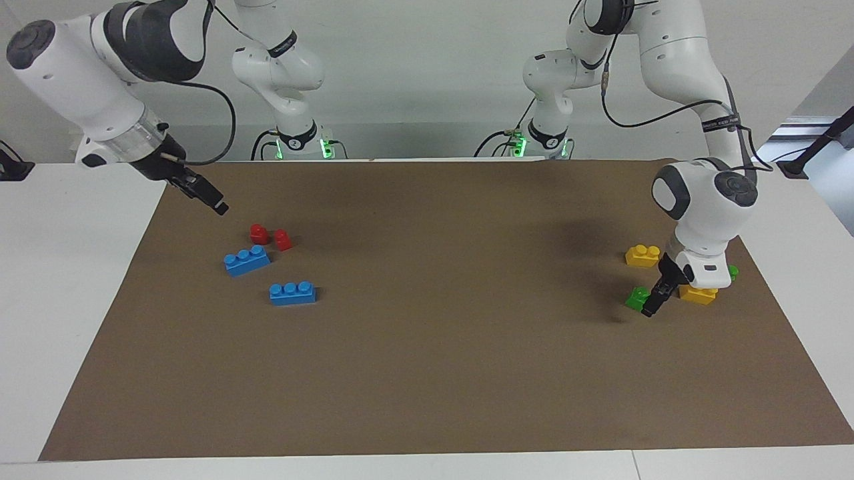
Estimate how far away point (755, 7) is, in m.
1.54
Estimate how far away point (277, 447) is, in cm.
78.4
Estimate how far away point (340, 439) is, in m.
0.80
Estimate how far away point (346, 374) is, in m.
0.87
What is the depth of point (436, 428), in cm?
81.1
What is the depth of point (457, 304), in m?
0.97
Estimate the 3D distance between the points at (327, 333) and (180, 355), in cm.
31.2
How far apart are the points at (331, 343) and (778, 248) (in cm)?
117.5
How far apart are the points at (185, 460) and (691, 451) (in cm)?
96.7
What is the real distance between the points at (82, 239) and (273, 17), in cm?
74.3
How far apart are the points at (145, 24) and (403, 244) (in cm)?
68.4
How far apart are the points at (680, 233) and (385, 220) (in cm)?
68.2
